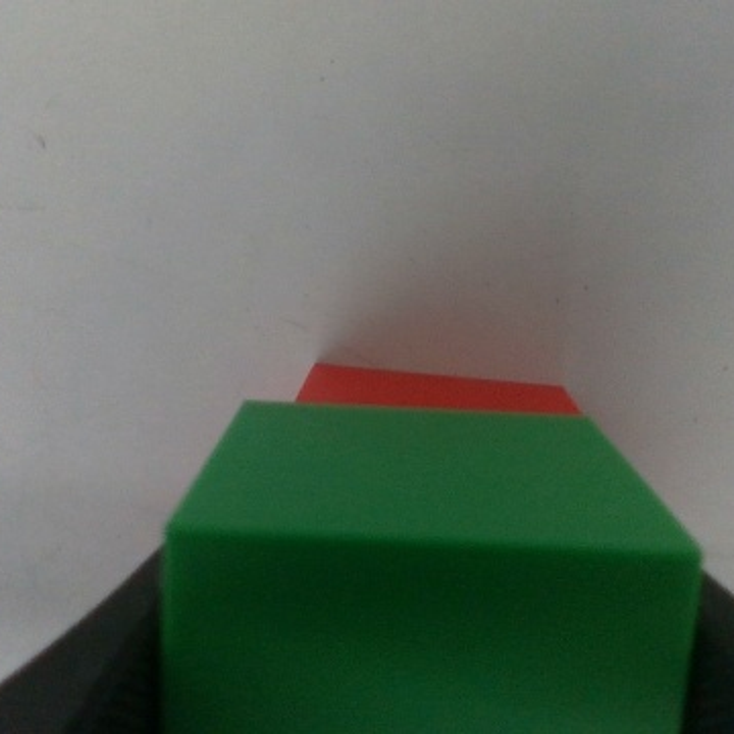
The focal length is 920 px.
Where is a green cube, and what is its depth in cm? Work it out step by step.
Position in the image: (431, 578)
Opposite edges: (166, 567), (700, 567)
Size in the image = 700 - 166 = 534 px
Actual size: about 4.9 cm
Distance from the camera = focal length * actual size / size in the image = 920 * 4.9 / 534 = 8.4 cm
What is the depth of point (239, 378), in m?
0.178
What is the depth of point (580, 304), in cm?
17.2
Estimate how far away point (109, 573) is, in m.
0.187
